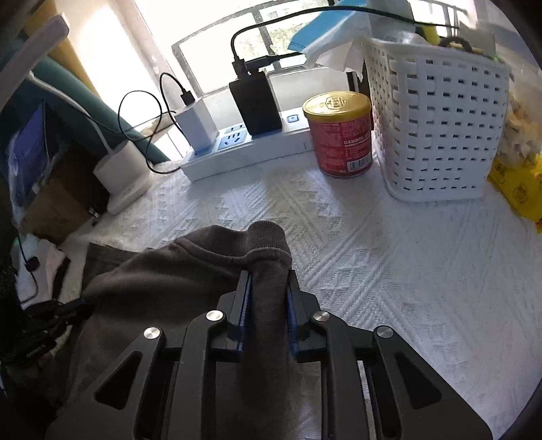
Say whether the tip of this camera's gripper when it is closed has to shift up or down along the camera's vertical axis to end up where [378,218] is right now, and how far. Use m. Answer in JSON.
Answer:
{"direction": "up", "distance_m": 0.039}

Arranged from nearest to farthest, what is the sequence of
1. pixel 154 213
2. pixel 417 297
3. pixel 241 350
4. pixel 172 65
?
pixel 241 350 → pixel 417 297 → pixel 154 213 → pixel 172 65

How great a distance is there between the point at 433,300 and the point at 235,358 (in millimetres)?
112

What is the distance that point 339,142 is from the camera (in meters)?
0.15

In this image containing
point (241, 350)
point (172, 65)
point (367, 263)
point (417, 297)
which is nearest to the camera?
point (241, 350)

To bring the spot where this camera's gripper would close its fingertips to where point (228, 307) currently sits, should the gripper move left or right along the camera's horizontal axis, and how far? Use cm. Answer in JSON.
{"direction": "left", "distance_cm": 1.9}

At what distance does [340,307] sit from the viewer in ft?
0.36

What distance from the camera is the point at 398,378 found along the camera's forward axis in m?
0.04

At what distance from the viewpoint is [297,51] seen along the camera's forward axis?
0.14 m

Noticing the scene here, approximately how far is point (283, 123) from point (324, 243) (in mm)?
144

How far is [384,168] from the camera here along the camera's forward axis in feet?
0.49

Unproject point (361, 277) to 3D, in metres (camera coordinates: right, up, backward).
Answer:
(0.057, -0.034, -0.117)

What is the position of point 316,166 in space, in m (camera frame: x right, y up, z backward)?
(0.046, 0.053, -0.193)

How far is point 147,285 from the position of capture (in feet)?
0.43

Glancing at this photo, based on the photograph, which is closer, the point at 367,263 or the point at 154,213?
the point at 367,263

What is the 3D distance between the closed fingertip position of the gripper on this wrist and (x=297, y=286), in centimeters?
3.5

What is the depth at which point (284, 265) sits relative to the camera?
0.11m

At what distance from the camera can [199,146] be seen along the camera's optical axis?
235 mm

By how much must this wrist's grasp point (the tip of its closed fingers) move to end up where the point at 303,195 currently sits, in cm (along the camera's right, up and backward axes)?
(2.9, 5.8, -4.6)

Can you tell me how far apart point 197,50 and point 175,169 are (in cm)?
171.4

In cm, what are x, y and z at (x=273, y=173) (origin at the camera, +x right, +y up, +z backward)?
(0.5, 4.8, -20.6)

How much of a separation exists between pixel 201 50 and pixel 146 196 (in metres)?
1.74

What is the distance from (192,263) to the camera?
0.13 metres

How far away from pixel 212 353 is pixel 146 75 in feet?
6.41

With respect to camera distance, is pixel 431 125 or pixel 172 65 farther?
pixel 172 65

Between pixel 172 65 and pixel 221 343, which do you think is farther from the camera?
pixel 172 65
